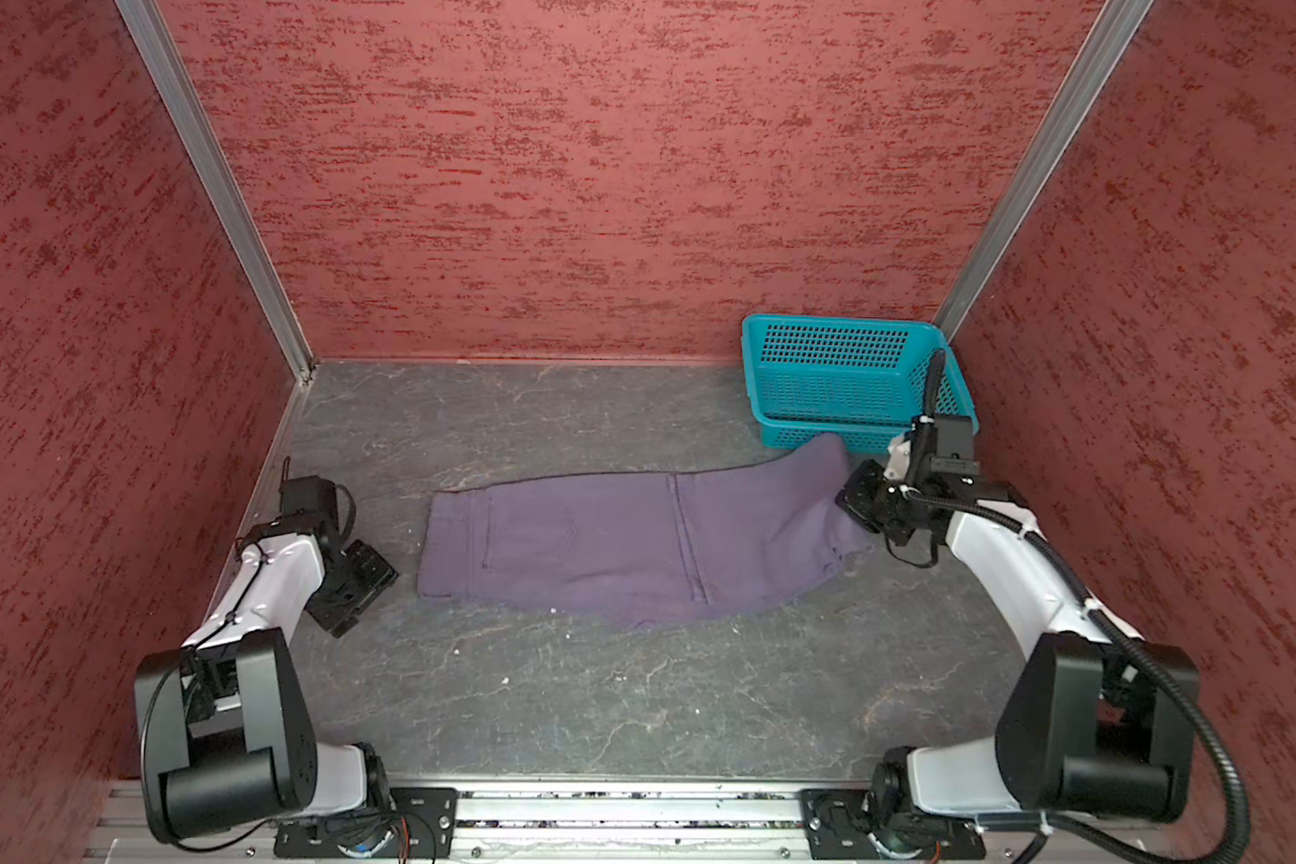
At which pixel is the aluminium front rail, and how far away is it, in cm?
(596, 835), 75.1 cm
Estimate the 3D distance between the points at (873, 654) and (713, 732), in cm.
25.6
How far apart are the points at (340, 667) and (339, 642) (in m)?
0.04
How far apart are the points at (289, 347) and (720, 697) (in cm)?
95.9
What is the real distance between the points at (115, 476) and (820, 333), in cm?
110.0
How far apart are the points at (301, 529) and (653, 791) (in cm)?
52.2
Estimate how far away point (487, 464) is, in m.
1.09
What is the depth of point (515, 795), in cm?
78.6
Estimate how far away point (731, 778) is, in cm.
79.5
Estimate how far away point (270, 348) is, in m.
1.18
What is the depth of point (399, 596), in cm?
95.0
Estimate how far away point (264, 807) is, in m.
0.43
